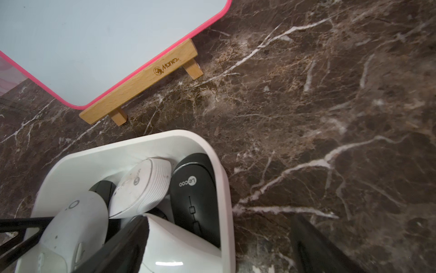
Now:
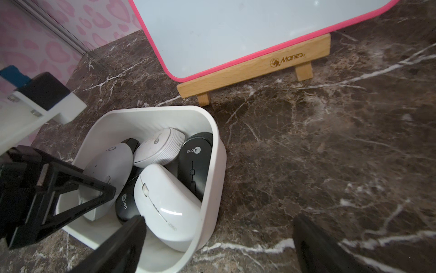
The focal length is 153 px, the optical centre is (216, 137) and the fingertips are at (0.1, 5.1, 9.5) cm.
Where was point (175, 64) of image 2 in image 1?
[71, 94]
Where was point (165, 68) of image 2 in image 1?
[62, 100]
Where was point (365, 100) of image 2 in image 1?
[240, 83]
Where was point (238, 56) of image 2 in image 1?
[128, 72]
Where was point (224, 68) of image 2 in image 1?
[118, 86]
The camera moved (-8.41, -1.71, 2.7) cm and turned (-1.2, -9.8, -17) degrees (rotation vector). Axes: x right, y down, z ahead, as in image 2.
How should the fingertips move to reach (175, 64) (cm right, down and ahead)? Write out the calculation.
Same point in image 1: (71, 94)
Lens distortion: small
Without the rotation = (71, 94) rotated by (1.2, 9.8, 17) degrees = (129, 64)
Shift in x = 129 - 175 = -46 px
Pixels from centre = 129 - 216 = -87 px
Depth = (focal length * move right - pixels from centre * move ahead) / shift = (153 * (-8.41) - (-87) * 2.7) / (-46) = (-1286.73 - (-234.9)) / (-46) = -1051.83 / (-46) = 22.9 cm
Right of the camera ~ -6.1 cm
Down from the camera ~ -10.2 cm
Offset = (right, down, depth) - fingertips = (-6.1, -10.2, 22.9) - (0.1, 5.1, 9.5) = (-6.2, -15.3, 13.4) cm
Is that point where the fingertips would close? no
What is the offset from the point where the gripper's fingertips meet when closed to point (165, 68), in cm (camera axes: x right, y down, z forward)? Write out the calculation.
Same point in image 1: (62, 100)
Lens distortion: small
Without the rotation = (62, 100) rotated by (1.2, 9.8, 17) degrees = (121, 67)
Shift in x = 121 - 165 = -44 px
Pixels from centre = 121 - 216 = -95 px
Depth = (focal length * move right - pixels from centre * move ahead) / shift = (153 * (-8.41) - (-95) * 2.7) / (-44) = (-1286.73 - (-256.5)) / (-44) = -1030.23 / (-44) = 23.4 cm
Right of the camera ~ -7.7 cm
Down from the camera ~ -9.7 cm
Offset = (right, down, depth) - fingertips = (-7.7, -9.7, 23.4) - (0.1, 5.1, 9.5) = (-7.8, -14.8, 13.9) cm
Is that point where the fingertips would close? no
